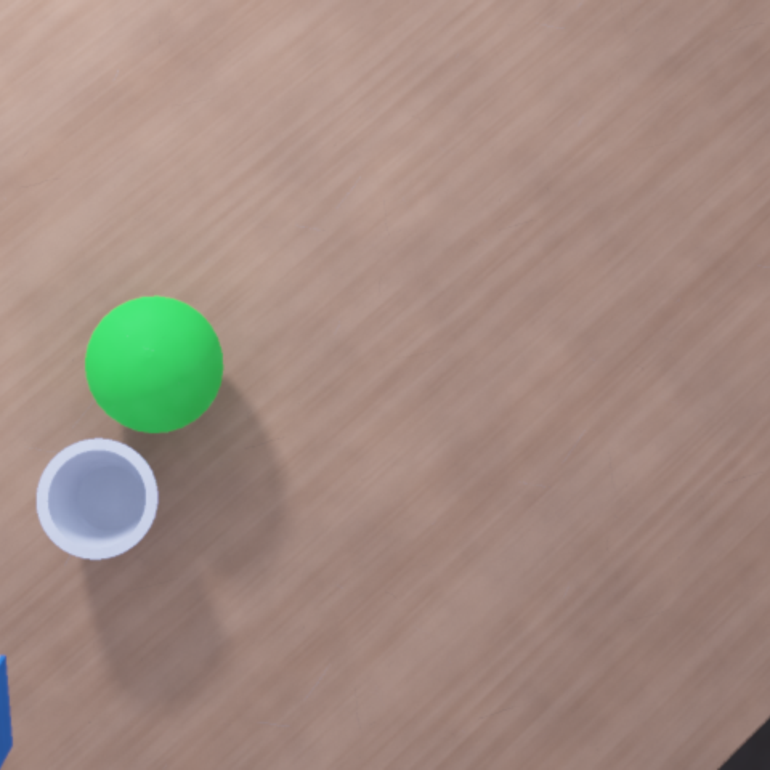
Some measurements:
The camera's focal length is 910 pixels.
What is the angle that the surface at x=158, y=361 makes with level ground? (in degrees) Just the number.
9
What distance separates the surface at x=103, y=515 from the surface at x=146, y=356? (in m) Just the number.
0.098
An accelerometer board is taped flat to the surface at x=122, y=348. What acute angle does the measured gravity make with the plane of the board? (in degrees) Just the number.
68
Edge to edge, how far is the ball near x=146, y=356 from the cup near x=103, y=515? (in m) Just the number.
0.009
